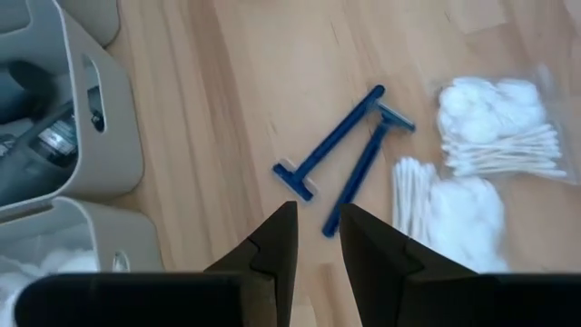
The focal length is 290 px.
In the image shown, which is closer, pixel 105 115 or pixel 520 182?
pixel 105 115

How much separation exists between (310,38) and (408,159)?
13.7 cm

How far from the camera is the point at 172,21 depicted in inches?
10.82

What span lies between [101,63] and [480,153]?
0.294m

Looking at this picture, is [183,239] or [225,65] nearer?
[183,239]

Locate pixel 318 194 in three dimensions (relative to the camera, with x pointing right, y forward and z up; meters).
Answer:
(0.021, 0.241, -0.023)

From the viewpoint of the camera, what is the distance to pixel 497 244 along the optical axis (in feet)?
0.694

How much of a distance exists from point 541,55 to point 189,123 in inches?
12.14

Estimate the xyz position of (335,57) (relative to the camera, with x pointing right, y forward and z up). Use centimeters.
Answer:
(3.7, 25.9, 9.6)

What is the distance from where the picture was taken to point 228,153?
0.826 ft

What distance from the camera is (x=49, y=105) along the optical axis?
0.831 feet

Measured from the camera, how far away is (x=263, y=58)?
26.3 cm

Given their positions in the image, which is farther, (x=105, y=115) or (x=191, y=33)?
(x=191, y=33)

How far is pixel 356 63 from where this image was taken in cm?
25.7

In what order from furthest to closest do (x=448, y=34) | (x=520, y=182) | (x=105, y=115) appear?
(x=448, y=34), (x=520, y=182), (x=105, y=115)

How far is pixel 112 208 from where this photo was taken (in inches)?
7.97

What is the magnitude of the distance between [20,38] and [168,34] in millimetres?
107

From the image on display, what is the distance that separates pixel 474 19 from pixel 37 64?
1.239 ft

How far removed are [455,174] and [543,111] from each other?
82 millimetres

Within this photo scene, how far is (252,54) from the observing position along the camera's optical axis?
0.264m

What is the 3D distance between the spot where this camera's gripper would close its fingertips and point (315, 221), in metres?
0.131

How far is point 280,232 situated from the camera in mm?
79

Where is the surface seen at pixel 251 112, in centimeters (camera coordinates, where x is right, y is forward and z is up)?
(-3.7, 25.6, 4.8)

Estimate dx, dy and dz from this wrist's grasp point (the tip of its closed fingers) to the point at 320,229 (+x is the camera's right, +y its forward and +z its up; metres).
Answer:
(0.012, 0.128, -0.031)

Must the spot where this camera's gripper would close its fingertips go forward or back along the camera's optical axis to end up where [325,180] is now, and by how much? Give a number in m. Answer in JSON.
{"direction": "forward", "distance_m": 0.133}

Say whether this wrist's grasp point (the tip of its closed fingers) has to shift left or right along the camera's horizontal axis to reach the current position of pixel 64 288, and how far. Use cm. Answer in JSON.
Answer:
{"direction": "left", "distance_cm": 3.8}

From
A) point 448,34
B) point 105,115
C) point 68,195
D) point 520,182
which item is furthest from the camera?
point 448,34
